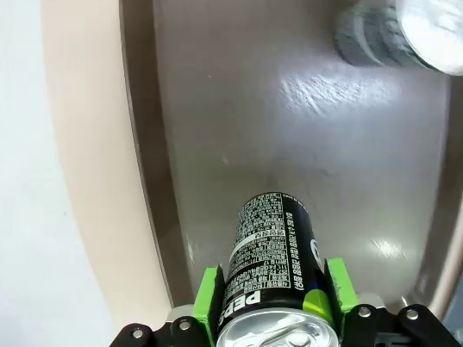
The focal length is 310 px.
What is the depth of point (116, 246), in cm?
28.8
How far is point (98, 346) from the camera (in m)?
0.358
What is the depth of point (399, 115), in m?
0.240
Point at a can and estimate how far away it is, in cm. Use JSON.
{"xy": [278, 337], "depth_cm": 10.6}
